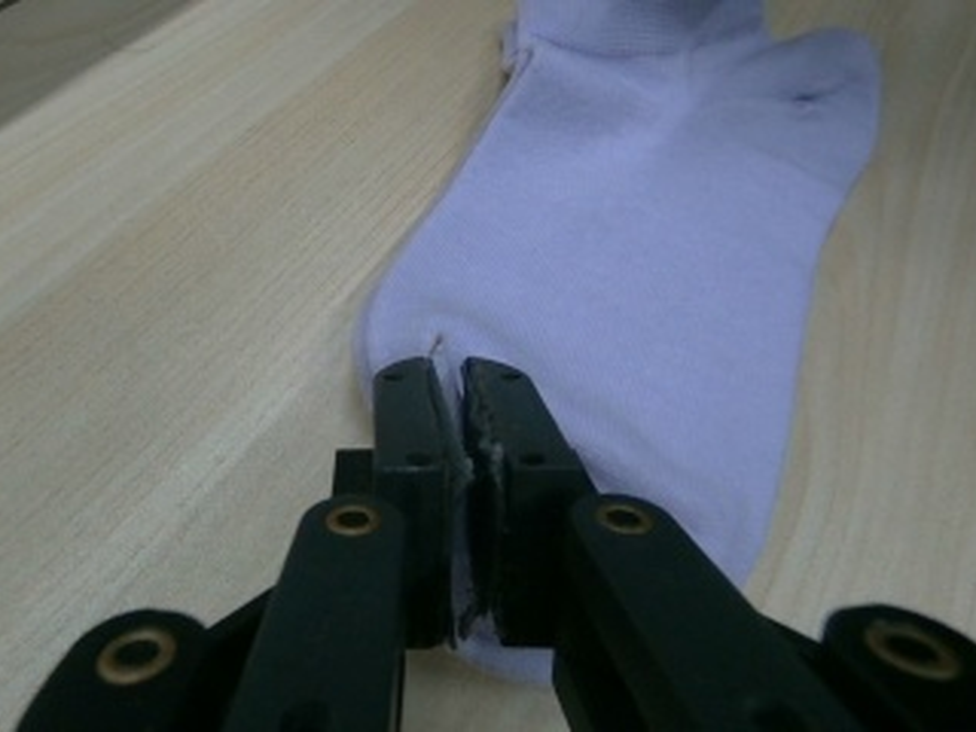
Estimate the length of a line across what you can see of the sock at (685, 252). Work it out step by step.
Real size ~ 8.3 cm
Edge pixels: (476, 145), (808, 315)
Size in pixels = sqrt((808 - 476)**2 + (315 - 145)**2) = 373 px
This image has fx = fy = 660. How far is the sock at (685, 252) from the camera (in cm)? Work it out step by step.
Depth = focal length * real size / size in pixels = 660 * 8.3 / 373 = 14.7 cm
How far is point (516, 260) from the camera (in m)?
0.133
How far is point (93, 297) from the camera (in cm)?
12.8
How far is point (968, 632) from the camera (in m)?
0.120
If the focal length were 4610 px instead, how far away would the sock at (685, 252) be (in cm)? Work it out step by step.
Depth = focal length * real size / size in pixels = 4610 * 8.3 / 373 = 102.6 cm
